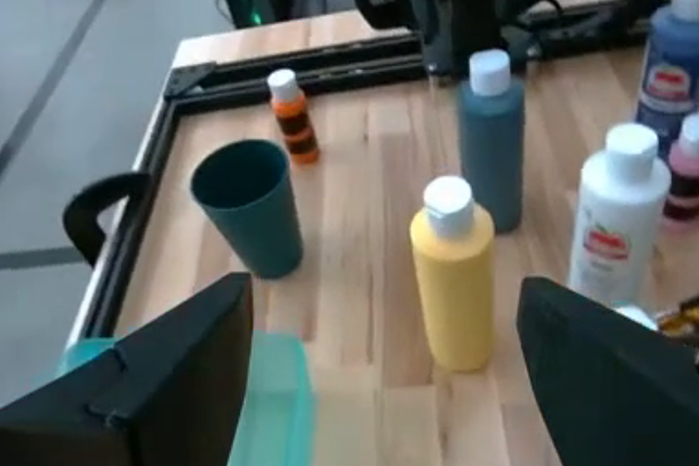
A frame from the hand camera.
[request] Tell me how long the dark round cup seen at x=243, y=188 is, end to end. Use cm.
[reply] around 11.6 cm
[request] The dark round cup seen at x=243, y=188: how wide, in cm?
[reply] around 6.8 cm
[request] 11 cm: is the tall yellow bottle seen at x=454, y=222 wider than that? Reply YES or NO.
[reply] NO
[request] Distance of the dark round cup seen at x=243, y=188 from the lens, in cm?
[reply] around 52.5 cm
[request] How far away from the viewer does the small red bottle seen at x=694, y=158 sit, in cm?
[reply] around 42.8 cm
